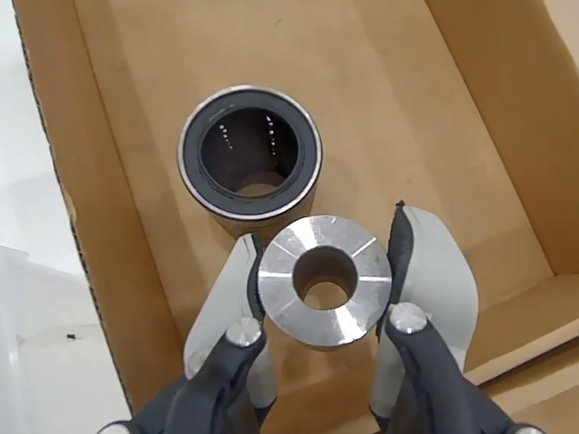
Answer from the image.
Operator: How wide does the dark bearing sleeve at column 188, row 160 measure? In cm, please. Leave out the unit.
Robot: 5.0
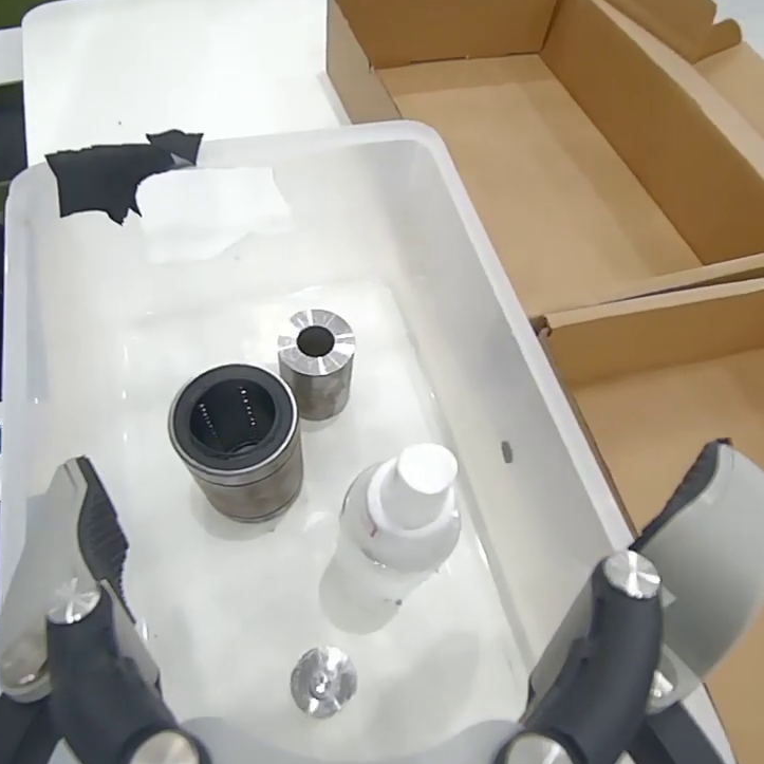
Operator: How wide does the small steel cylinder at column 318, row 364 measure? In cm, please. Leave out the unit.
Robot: 3.5
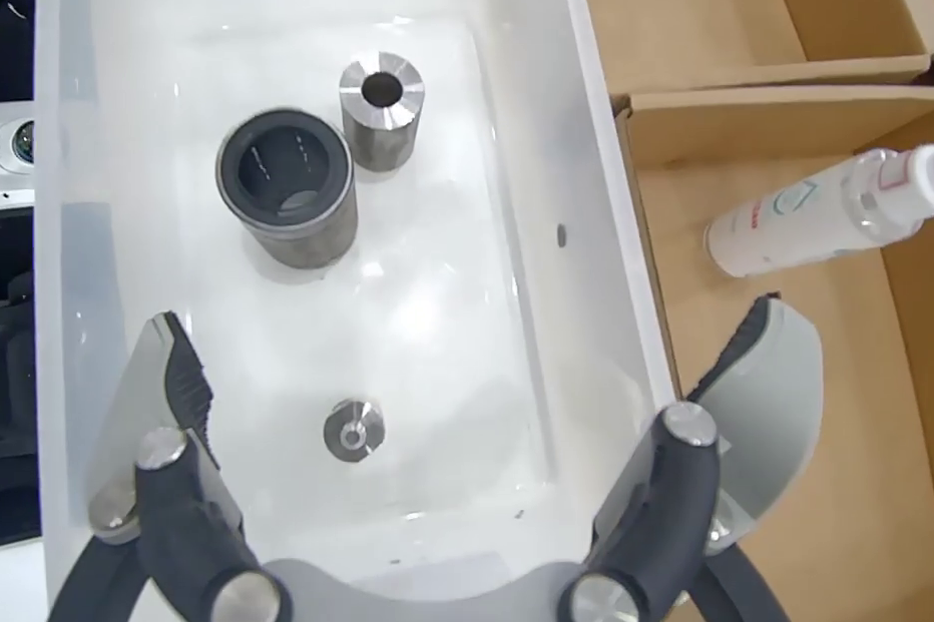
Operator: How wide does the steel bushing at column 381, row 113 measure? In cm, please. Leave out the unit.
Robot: 3.5
